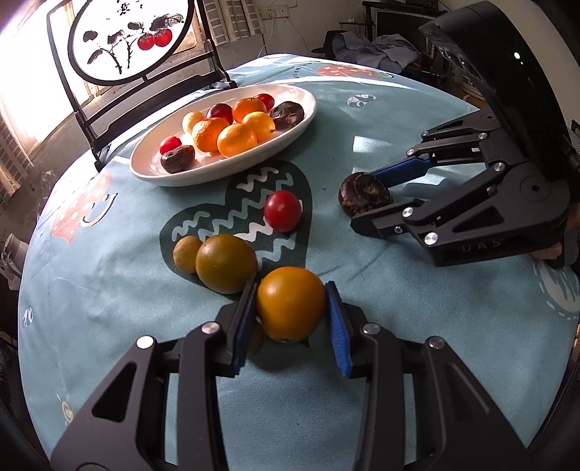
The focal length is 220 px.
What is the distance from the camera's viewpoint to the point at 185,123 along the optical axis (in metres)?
0.259

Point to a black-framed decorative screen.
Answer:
(131, 40)

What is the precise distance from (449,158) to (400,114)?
0.513 feet

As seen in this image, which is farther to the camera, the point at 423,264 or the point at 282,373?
the point at 423,264

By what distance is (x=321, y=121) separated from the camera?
258 mm

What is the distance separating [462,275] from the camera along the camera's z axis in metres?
0.120

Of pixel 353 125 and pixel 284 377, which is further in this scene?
pixel 353 125

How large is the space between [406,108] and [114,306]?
0.417 m

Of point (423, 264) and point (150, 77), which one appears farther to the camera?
point (150, 77)

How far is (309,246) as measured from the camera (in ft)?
0.517

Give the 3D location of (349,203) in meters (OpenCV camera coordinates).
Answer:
(0.042, -0.019, 0.153)

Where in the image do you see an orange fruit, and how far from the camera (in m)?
(291, 303), 0.100 m

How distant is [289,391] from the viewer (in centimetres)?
10.0

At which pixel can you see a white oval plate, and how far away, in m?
(232,169), 0.185 m

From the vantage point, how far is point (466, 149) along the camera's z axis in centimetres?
11.4

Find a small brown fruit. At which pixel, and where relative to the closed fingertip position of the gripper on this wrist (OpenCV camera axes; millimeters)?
[186, 254], offset (-73, -18, 13)

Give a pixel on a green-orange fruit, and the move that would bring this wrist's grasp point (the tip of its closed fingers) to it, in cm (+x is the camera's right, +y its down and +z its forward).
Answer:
(226, 263), offset (-3.7, -1.5, -0.6)

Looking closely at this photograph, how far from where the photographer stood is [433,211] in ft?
0.319

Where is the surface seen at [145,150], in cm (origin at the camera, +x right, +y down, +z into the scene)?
(-20.5, -11.3, 25.3)

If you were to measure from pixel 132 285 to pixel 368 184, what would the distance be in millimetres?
211

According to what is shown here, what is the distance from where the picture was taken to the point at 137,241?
0.591 ft

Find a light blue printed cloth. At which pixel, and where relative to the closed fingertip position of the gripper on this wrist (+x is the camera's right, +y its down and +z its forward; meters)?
(381, 145), offset (0.096, -0.124, 0.079)

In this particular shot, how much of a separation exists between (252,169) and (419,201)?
0.160 meters
